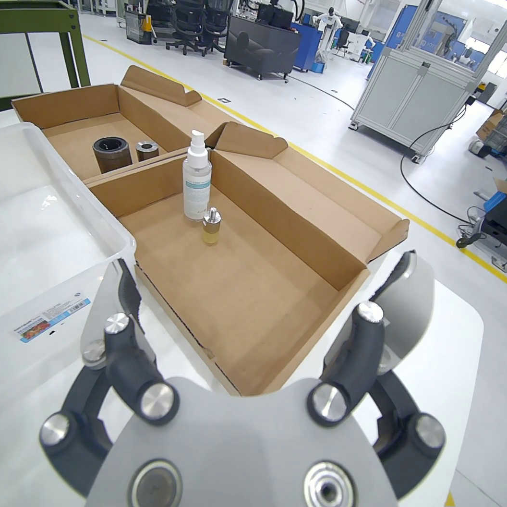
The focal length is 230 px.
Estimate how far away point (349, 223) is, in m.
0.431
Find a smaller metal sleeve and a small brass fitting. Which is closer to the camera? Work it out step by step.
Smaller metal sleeve: pixel (148, 150), depth ~ 39.6 cm
Small brass fitting: pixel (211, 230), depth ~ 33.7 cm
Comparison: 33.7 < 39.6
Answer: small brass fitting
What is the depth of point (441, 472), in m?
0.220
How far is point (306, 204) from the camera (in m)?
0.393
